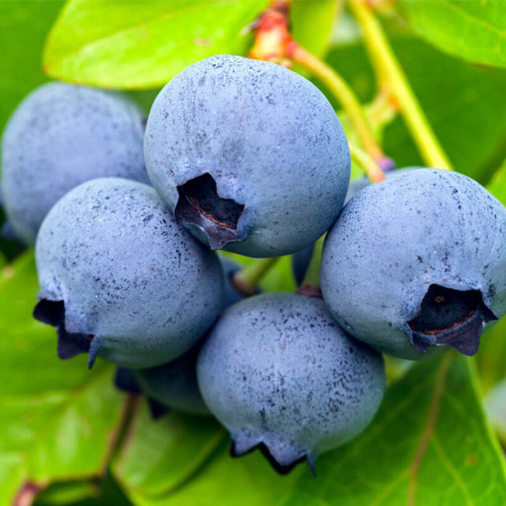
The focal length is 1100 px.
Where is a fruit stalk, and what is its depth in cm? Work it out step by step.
Location: (341, 97)
Edge pixels: (292, 40), (391, 164)
Span in pixels = sqrt((391 - 292)^2 + (164 - 40)^2) = 159 px
Real span: about 1.4 cm
Depth = focal length * real span / span in pixels = 1100 * 1.4 / 159 = 9.7 cm
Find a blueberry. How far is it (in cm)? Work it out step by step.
Location: (246, 155)
Edge pixels: (165, 87), (330, 224)
Span in pixels = sqrt((330 - 165)^2 + (224 - 87)^2) = 214 px
Real span: about 1.5 cm
Depth = focal length * real span / span in pixels = 1100 * 1.5 / 214 = 7.7 cm
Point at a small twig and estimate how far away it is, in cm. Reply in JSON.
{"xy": [252, 275], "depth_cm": 9.4}
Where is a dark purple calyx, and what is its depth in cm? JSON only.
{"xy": [450, 319], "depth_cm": 8.0}
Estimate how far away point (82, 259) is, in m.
0.081
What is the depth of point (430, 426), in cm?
10.2
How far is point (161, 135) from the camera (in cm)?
7.9
